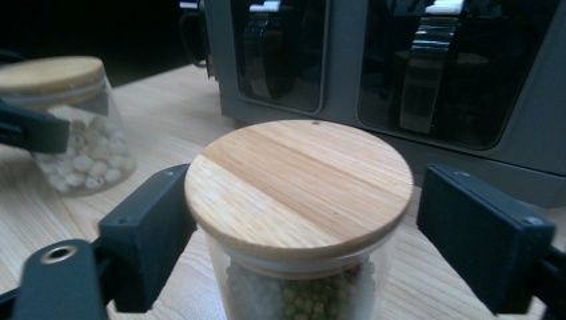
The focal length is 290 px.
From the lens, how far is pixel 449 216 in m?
0.09

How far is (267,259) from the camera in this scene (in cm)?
7.9

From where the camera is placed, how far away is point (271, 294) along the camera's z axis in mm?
87

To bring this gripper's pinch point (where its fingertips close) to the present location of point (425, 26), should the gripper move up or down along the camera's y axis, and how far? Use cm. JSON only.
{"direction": "up", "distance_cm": 8.7}

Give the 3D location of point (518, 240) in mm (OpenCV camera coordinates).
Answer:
(53, 18, 65)

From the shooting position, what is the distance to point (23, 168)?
279mm

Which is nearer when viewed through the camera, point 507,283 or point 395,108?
point 507,283

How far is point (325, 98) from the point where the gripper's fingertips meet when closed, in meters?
0.16

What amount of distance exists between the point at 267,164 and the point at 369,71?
5.75 inches

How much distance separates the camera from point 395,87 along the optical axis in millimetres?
209

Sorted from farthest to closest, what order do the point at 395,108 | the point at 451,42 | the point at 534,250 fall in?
1. the point at 395,108
2. the point at 451,42
3. the point at 534,250

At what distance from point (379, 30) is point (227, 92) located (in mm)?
178

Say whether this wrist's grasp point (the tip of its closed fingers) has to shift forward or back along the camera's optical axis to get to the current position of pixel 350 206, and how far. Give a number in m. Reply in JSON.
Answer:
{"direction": "back", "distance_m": 0.024}

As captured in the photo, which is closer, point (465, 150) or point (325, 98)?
point (465, 150)

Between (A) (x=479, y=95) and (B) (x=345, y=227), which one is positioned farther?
(A) (x=479, y=95)

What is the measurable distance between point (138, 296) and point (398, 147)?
0.697ft

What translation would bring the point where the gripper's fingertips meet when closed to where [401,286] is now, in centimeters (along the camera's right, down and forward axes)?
(5.9, 6.6, 5.4)

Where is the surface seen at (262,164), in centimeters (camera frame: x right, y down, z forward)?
(-0.8, 0.2, 10.9)

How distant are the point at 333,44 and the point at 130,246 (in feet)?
0.69

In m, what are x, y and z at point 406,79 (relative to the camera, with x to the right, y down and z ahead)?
(0.078, -0.051, 0.183)

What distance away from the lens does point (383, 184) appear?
96mm

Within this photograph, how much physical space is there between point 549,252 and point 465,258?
1.9 cm

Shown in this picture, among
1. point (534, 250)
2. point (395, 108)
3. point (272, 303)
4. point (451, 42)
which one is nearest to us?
point (534, 250)

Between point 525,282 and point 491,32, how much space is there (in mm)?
152

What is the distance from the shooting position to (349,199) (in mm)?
91

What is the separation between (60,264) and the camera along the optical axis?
0.06 meters

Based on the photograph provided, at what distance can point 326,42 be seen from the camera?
0.746 feet
